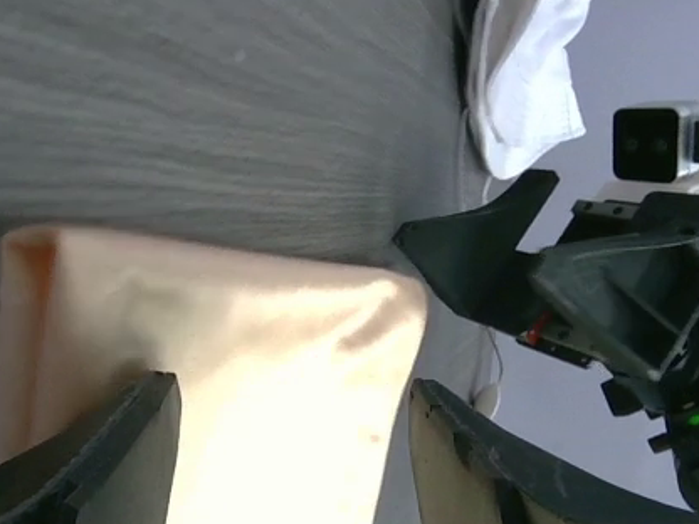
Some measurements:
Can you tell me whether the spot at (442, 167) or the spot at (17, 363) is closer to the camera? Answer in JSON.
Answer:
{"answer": "spot at (17, 363)"}
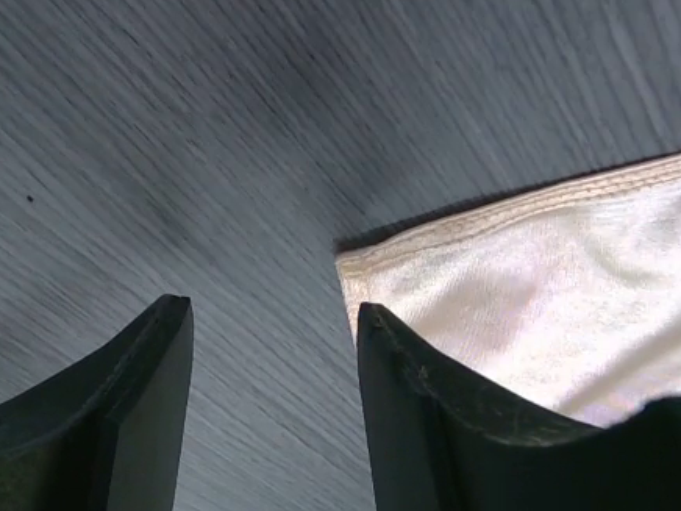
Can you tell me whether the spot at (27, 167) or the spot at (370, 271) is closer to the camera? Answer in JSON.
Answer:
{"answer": "spot at (27, 167)"}
